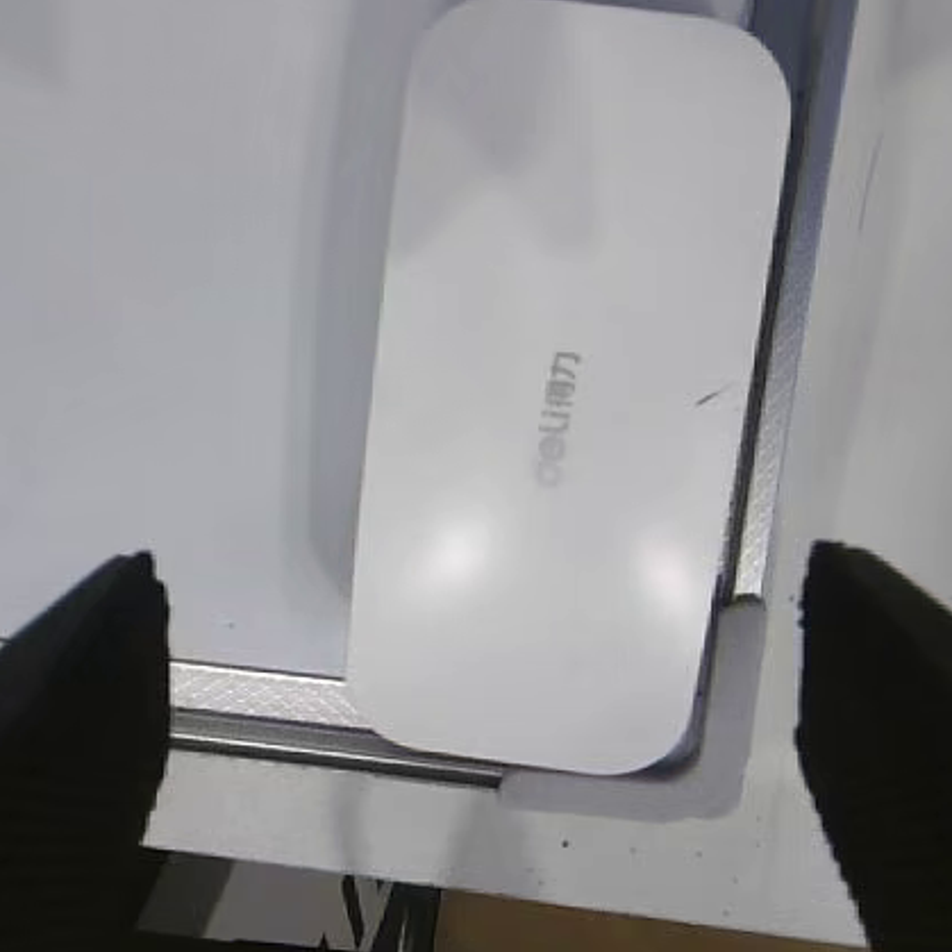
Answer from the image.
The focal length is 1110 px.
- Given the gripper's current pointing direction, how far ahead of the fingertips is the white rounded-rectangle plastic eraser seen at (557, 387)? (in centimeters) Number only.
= 6.4
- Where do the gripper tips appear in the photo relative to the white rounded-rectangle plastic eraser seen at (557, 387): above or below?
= Below.
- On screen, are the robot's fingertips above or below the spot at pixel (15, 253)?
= Below.
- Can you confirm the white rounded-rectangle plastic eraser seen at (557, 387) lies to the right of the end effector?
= Yes.
